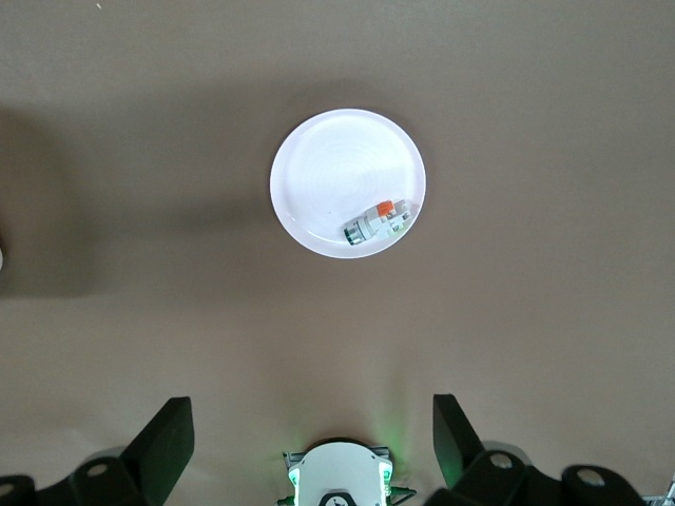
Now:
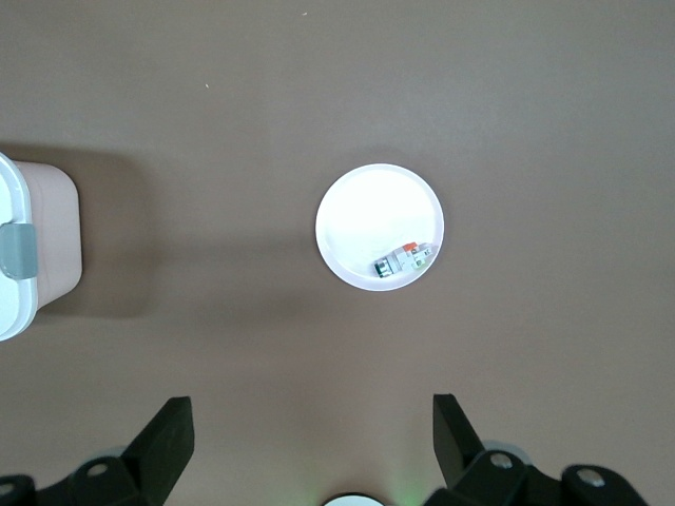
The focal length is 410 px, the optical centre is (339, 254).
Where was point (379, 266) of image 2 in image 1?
[349, 232]
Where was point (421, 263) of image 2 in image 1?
[399, 227]
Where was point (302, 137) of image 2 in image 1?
[240, 75]
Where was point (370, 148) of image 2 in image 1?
[331, 85]
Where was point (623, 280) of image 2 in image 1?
[630, 230]
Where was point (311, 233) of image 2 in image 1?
[266, 197]
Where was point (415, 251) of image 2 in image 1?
[390, 215]
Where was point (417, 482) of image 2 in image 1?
[398, 425]
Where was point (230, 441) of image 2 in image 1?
[208, 403]
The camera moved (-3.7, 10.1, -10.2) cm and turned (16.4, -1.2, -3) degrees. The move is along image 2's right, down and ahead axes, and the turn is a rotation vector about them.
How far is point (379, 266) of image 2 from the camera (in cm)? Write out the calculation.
In image 1: (349, 232)
Lens distortion: small
Without the rotation = (349, 232) rotated by (-16.4, 1.2, 3) degrees = (356, 352)
Disparity in y = 352 - 266 = 86 px
Pixels from centre = 352 - 254 = 98 px
Depth = (focal length × move down - pixels from centre × move ahead) / disparity = (410 × 10.1 - 98 × (-10.2)) / 86 = (4141 - (-999.6)) / 86 = 5140.6 / 86 = 59.8 cm
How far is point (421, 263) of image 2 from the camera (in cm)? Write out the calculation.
In image 1: (399, 227)
Lens distortion: small
Without the rotation = (399, 227) rotated by (-16.4, 1.2, 3) degrees = (408, 350)
Disparity in y = 350 - 263 = 87 px
Pixels from centre = 350 - 254 = 96 px
Depth = (focal length × move down - pixels from centre × move ahead) / disparity = (410 × 10.1 - 96 × (-10.2)) / 87 = (4141 - (-979.2)) / 87 = 5120.2 / 87 = 58.9 cm
